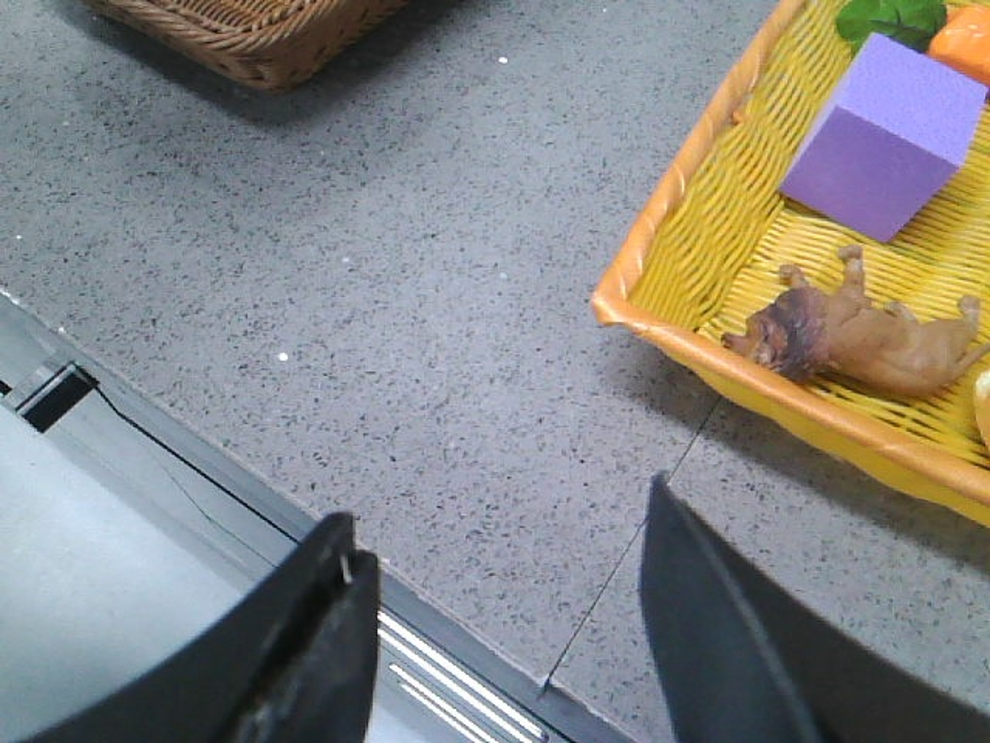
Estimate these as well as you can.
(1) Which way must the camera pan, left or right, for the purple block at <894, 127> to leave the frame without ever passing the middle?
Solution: left
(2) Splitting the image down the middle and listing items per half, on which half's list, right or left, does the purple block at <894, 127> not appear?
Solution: left
